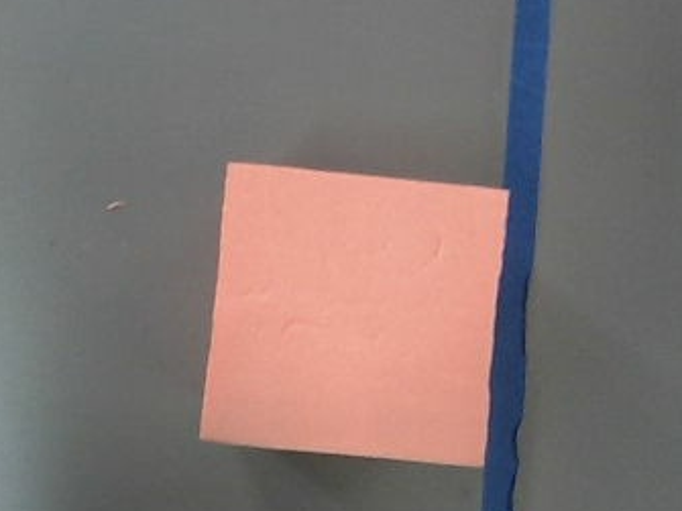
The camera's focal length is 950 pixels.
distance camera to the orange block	20.3 cm
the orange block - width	5.9 cm
